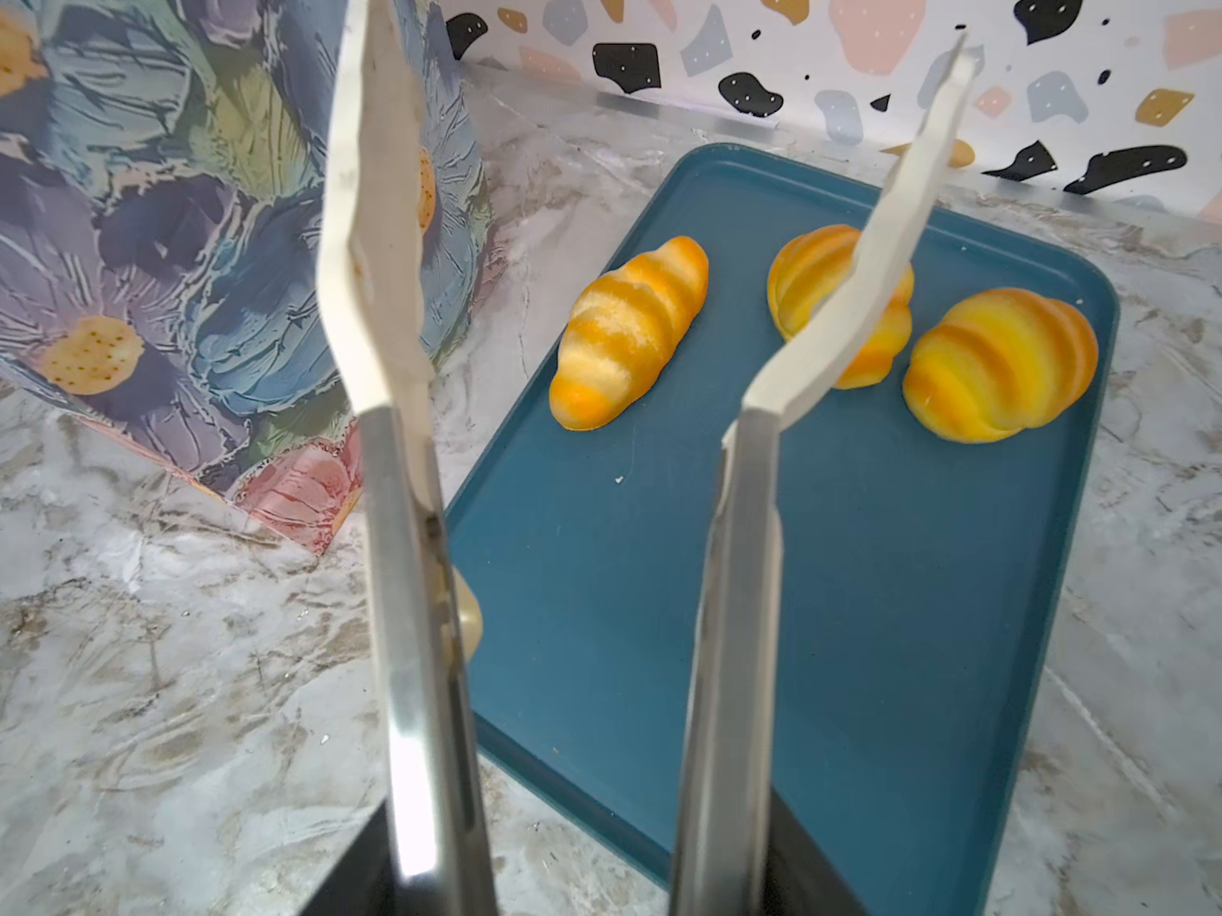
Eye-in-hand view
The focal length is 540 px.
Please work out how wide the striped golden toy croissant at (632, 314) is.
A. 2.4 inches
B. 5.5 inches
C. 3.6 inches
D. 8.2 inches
A.
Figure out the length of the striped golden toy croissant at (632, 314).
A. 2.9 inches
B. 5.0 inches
B.
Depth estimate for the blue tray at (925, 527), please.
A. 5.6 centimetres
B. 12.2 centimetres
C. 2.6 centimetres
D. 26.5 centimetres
D.
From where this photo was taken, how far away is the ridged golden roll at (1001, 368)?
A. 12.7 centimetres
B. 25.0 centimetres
B.
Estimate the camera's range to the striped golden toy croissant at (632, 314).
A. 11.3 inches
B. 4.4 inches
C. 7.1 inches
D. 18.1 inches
A.
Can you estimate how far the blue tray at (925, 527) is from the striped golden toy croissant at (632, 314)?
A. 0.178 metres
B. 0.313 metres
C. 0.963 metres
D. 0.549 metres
A.
